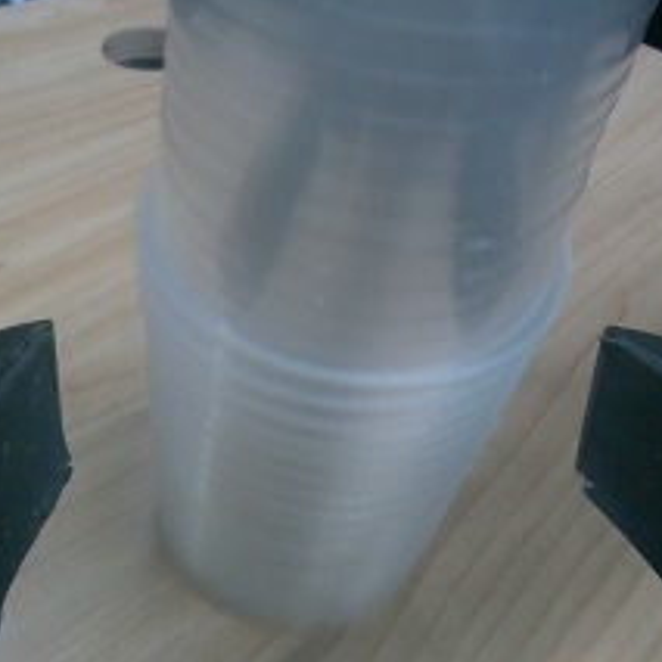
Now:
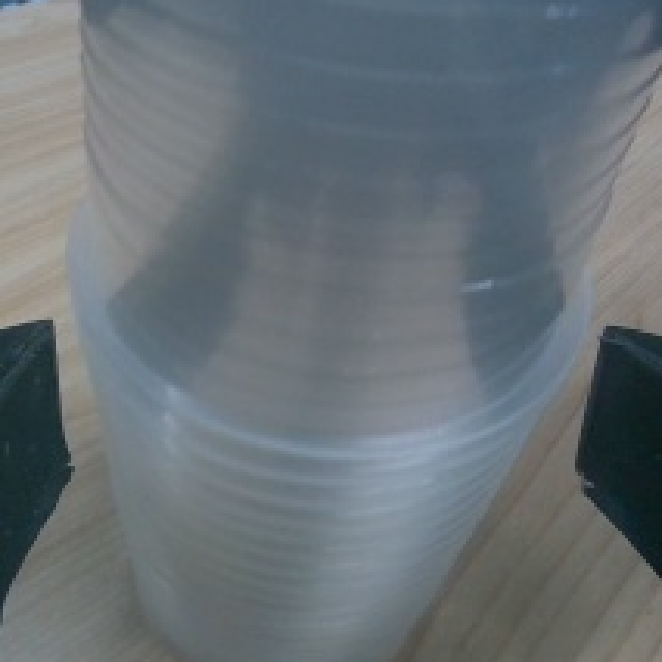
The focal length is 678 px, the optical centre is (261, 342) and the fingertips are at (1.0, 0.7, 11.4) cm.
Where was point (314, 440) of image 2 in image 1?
[339, 367]
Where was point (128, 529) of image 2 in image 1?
[167, 464]
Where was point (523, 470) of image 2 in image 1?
[512, 435]
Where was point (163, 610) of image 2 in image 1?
[190, 542]
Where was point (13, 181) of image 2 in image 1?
[42, 164]
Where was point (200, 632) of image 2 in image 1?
[224, 560]
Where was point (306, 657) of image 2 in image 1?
[317, 584]
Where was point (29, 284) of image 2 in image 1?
[60, 259]
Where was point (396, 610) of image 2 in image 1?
[399, 542]
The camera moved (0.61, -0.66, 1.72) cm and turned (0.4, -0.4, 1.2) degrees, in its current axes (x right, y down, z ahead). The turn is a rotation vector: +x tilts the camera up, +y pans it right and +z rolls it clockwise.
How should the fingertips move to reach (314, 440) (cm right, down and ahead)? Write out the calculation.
Same point in image 1: (339, 367)
Lens distortion: small
Without the rotation = (339, 367) rotated by (-0.4, 0.4, -1.2) degrees = (344, 370)
Parallax in y = 370 - 440 = -70 px
Pixels from centre = 370 - 342 = 28 px
Depth = (focal length × move down - pixels from centre × move ahead) / parallax = (678 × (-0.66) - 28 × 1.72) / (-70) = (-447.48 - 48.16) / (-70) = -495.64 / (-70) = 7.1 cm
Right of the camera = (x - centre x) × depth / focal length = (314 - 261) × 7.1 / 678 = 0.6 cm
Down from the camera = (y - centre y) × depth / focal length = (440 - 342) × 7.1 / 678 = 1.0 cm
From the fingertips = (right, down, depth) - fingertips = (0.6, 1.0, 7.1) - (1.0, 0.7, 11.4) = (-0.4, 0.3, -4.3) cm
Would the fingertips close on that exact spot? maybe
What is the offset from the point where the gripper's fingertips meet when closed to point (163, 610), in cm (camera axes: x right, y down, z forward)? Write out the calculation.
Same point in image 1: (190, 542)
Lens distortion: small
Without the rotation = (190, 542) rotated by (-0.4, 0.4, -1.2) degrees = (199, 548)
Parallax in y = 548 - 610 = -62 px
Pixels from centre = 548 - 342 = 206 px
Depth = (focal length × move down - pixels from centre × move ahead) / parallax = (678 × (-0.66) - 206 × 1.72) / (-62) = (-447.48 - 354.32) / (-62) = -801.8 / (-62) = 12.9 cm
Right of the camera = (x - centre x) × depth / focal length = (163 - 261) × 12.9 / 678 = -1.9 cm
Down from the camera = (y - centre y) × depth / focal length = (610 - 342) × 12.9 / 678 = 5.1 cm
From the fingertips = (right, down, depth) - fingertips = (-1.9, 5.1, 12.9) - (1.0, 0.7, 11.4) = (-2.9, 4.4, 1.5) cm
Would the fingertips close on that exact spot? no
